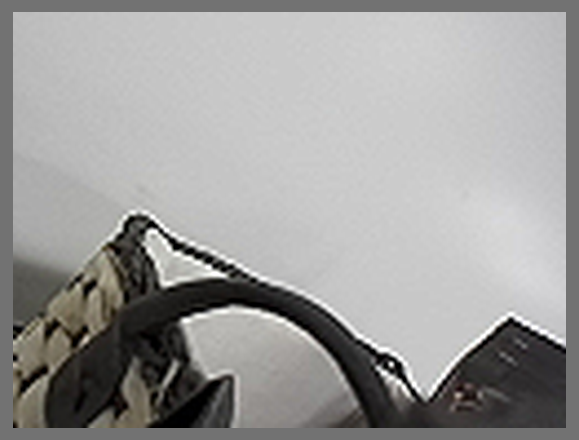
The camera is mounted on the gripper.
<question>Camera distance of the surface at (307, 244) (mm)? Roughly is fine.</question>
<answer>I'd say 481 mm.</answer>
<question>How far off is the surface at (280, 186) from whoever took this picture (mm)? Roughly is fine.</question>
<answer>Maybe 429 mm.</answer>
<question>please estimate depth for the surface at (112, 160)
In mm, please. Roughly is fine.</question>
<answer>It's 342 mm away.</answer>
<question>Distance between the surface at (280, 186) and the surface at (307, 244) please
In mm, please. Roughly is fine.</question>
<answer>Best guess: 89 mm.</answer>
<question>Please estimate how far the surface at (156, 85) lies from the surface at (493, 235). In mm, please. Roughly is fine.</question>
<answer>It's about 567 mm.</answer>
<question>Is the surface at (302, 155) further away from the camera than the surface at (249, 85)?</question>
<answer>yes</answer>
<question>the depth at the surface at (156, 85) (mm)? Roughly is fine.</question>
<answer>Its depth is about 333 mm.</answer>
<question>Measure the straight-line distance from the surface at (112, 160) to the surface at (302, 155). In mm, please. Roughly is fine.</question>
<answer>That's roughly 188 mm.</answer>
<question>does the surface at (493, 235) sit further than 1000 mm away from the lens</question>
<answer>no</answer>
